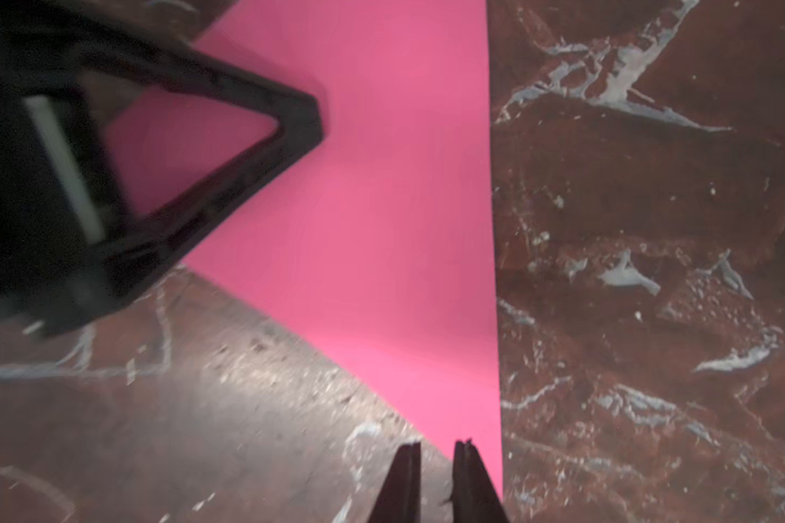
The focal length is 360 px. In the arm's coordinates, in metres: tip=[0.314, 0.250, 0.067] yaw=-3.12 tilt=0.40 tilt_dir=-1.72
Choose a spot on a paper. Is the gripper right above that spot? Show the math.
Paper: pixel (356, 252)
Spot straight below the gripper: (427, 376)
Gap right in the image ≈ -0.029 m
Gap up in the image ≈ 0.049 m
Image right, in the arm's axes = (cos(yaw), sin(yaw)) = (cos(-3.12), sin(-3.12)) = (-1.000, -0.022)
Image up, in the arm's axes = (-sin(yaw), cos(yaw)) = (0.022, -1.000)
Move = gap right × image right + gap up × image up = -0.029 × (-1.000, -0.022) + 0.049 × (0.022, -1.000) = (0.030, -0.048) m
New position = tip + move = (0.314, 0.250) + (0.030, -0.048) = (0.344, 0.202) m
Distance to move = √(0.030² + (-0.048)²) = 0.057 m
Lined up (within 0.02 m)? 0.057 ≥ 0.02, so no
